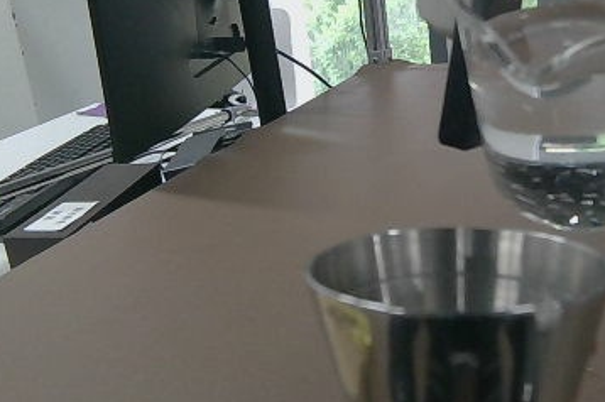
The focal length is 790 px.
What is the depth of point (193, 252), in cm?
71.9
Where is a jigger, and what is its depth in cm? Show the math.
Pixel: (463, 328)
Edge pixels: (340, 379), (578, 379)
Size in the image = 578 - 340 = 238 px
True size ≈ 3.5 cm
Depth = focal length · true size / size in the image = 790 · 3.5 / 238 = 11.6 cm
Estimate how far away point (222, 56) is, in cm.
112.8
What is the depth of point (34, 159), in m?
1.362
